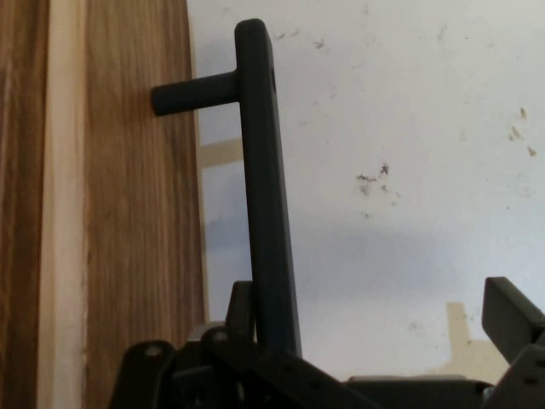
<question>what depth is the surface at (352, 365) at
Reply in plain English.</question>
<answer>Estimated at 24.6 cm.</answer>
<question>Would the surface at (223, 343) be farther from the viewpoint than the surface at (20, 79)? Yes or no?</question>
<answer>No</answer>
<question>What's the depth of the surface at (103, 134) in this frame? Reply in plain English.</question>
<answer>19.0 cm, roughly.</answer>
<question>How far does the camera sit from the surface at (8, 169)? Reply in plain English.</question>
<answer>Its depth is about 15.9 cm.</answer>
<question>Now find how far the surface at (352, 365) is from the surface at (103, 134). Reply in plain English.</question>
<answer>Somewhere around 15.4 cm.</answer>
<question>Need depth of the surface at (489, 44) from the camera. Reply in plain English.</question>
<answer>That's 26.8 cm.</answer>
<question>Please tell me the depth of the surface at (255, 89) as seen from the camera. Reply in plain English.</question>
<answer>Around 22.0 cm.</answer>
